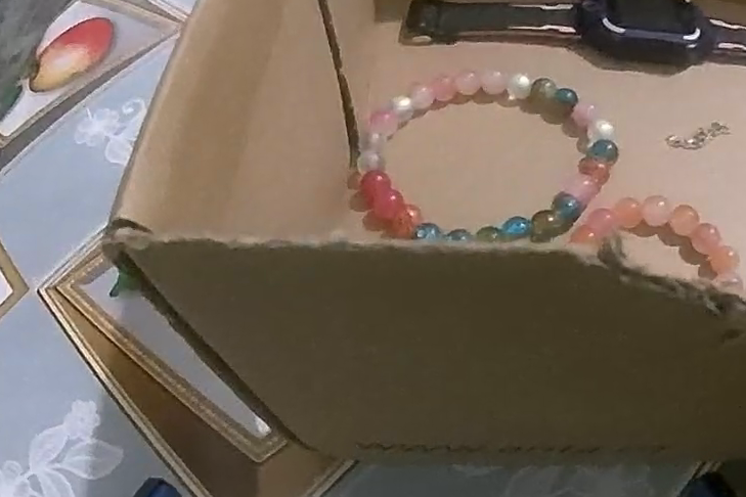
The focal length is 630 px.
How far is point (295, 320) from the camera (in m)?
0.087
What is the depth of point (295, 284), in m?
0.078
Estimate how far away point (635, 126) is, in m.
0.224
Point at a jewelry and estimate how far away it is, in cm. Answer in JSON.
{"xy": [387, 204], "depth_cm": 21.1}
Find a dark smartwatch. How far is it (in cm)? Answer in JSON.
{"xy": [643, 24], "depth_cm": 23.3}
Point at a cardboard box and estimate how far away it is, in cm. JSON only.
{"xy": [256, 264], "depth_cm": 7.3}
